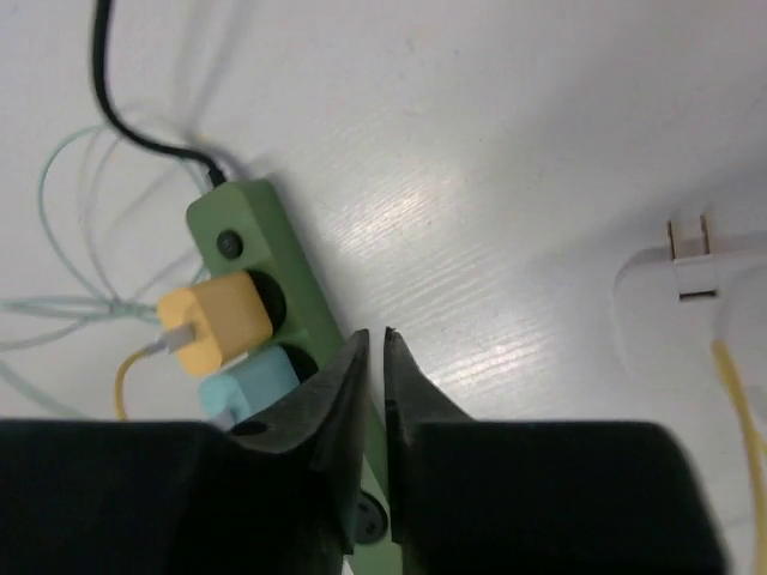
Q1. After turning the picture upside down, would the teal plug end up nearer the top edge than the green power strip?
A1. yes

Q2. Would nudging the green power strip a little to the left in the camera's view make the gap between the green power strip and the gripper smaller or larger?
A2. larger

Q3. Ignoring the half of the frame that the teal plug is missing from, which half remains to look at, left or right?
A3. left

